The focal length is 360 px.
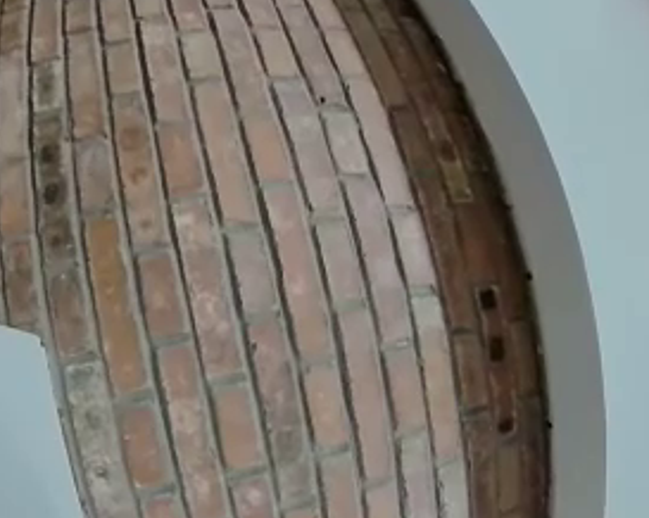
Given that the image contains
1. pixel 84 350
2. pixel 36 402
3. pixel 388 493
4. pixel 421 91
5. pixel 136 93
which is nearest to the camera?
pixel 36 402

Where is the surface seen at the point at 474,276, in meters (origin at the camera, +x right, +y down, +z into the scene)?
(0.226, 0.019, 0.560)

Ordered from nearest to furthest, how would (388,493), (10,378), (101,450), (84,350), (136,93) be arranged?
(10,378) → (101,450) → (84,350) → (388,493) → (136,93)

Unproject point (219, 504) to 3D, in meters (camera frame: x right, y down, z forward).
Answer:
(-0.115, 0.286, 0.341)

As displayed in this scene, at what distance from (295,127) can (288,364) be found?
0.34 metres

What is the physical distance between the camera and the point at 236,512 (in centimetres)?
34.4

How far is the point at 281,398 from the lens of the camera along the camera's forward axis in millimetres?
409

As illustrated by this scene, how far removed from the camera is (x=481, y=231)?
1.944 feet

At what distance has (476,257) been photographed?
573mm

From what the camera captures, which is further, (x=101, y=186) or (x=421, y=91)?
(x=421, y=91)

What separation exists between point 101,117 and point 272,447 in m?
0.51

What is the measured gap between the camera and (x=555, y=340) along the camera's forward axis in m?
0.50

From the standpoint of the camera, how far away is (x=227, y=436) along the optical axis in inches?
14.67

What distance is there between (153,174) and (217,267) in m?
0.15

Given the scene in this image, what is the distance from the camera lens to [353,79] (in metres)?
0.61

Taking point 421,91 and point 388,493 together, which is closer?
point 388,493

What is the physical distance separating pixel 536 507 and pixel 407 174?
0.57 m

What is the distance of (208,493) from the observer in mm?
341

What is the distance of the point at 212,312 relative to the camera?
41.7cm

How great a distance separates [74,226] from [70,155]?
0.11 metres

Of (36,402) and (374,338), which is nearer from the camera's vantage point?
(36,402)

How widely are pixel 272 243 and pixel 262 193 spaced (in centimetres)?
7.1

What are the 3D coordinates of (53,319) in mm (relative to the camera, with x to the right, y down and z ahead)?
(-320, 53, 353)
